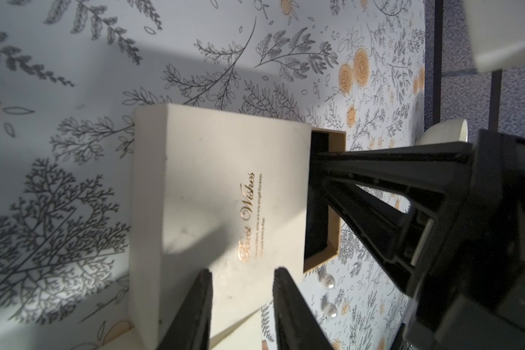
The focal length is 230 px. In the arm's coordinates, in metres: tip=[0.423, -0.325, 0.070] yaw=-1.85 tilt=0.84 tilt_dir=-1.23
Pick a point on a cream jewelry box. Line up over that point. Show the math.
Cream jewelry box: pixel (216, 213)
Where the gripper would land: (223, 269)
Gap right in the picture ≈ -0.004 m
Gap up in the picture ≈ 0.024 m
Picture right, in the arm's axes = (cos(yaw), sin(yaw)) = (cos(-1.85), sin(-1.85)) = (-0.276, -0.961)
Picture up, in the arm's axes = (-sin(yaw), cos(yaw)) = (0.961, -0.276)
Move = gap right * picture right + gap up * picture up = -0.004 * (-0.276, -0.961) + 0.024 * (0.961, -0.276) = (0.024, -0.003) m
Goal = tip + move = (0.423, -0.325) + (0.024, -0.003) = (0.447, -0.328) m
Length of the move = sqrt(0.024^2 + (-0.003)^2) = 0.024 m
Lined up before moving (within 0.02 m)? 0.024 >= 0.02, so no
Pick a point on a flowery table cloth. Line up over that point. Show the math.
Flowery table cloth: pixel (28, 46)
Where the gripper would land: (223, 269)
Gap right in the picture ≈ -0.062 m
Gap up in the picture ≈ 0.084 m
Picture right, in the arm's axes = (cos(yaw), sin(yaw)) = (cos(-1.85), sin(-1.85)) = (-0.276, -0.961)
Picture up, in the arm's axes = (-sin(yaw), cos(yaw)) = (0.961, -0.276)
Move = gap right * picture right + gap up * picture up = -0.062 * (-0.276, -0.961) + 0.084 * (0.961, -0.276) = (0.098, 0.036) m
Goal = tip + move = (0.423, -0.325) + (0.098, 0.036) = (0.521, -0.289) m
Length of the move = sqrt(0.098^2 + 0.036^2) = 0.104 m
Lined up before moving (within 0.02 m)? 0.104 >= 0.02, so no
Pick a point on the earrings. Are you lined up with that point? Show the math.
Earrings: pixel (329, 281)
Where the gripper would land: (223, 269)
Gap right in the picture ≈ 0.153 m
Gap up in the picture ≈ -0.075 m
Picture right, in the arm's axes = (cos(yaw), sin(yaw)) = (cos(-1.85), sin(-1.85)) = (-0.276, -0.961)
Picture up, in the arm's axes = (-sin(yaw), cos(yaw)) = (0.961, -0.276)
Move = gap right * picture right + gap up * picture up = 0.153 * (-0.276, -0.961) + (-0.075) * (0.961, -0.276) = (-0.114, -0.126) m
Goal = tip + move = (0.423, -0.325) + (-0.114, -0.126) = (0.309, -0.451) m
Length of the move = sqrt((-0.114)^2 + (-0.126)^2) = 0.170 m
Lined up (within 0.02 m)? 0.170 >= 0.02, so no
